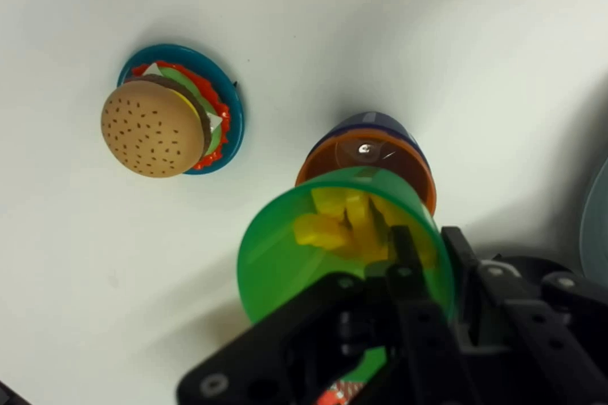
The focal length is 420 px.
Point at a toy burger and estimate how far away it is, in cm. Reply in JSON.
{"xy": [171, 110], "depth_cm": 25.8}
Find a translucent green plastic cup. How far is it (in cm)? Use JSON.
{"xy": [282, 266], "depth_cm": 18.8}
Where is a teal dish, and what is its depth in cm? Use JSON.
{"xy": [174, 53], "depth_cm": 29.1}
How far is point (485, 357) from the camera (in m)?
0.09
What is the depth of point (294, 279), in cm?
19.0
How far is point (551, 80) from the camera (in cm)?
28.2
